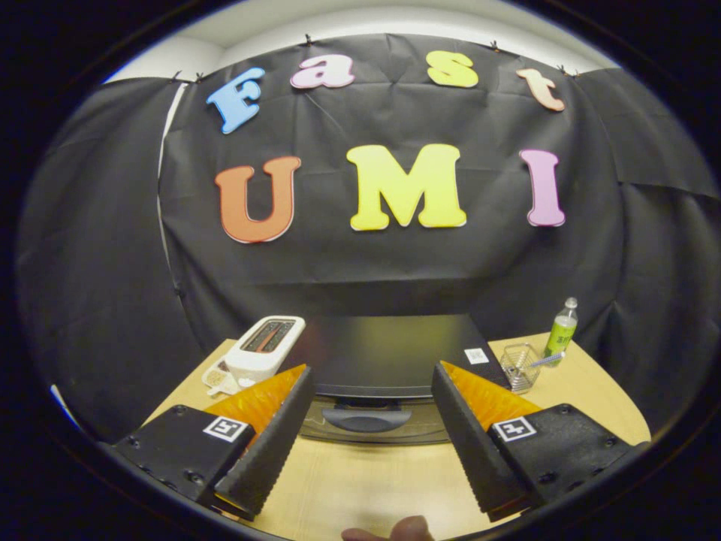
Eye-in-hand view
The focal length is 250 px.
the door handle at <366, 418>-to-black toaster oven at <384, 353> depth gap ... 11.2 centimeters
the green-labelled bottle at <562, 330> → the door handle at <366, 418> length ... 47.6 centimeters
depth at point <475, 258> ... 66.9 centimeters
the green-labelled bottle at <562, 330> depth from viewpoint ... 39.3 centimeters
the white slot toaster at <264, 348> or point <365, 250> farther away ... Point <365, 250>
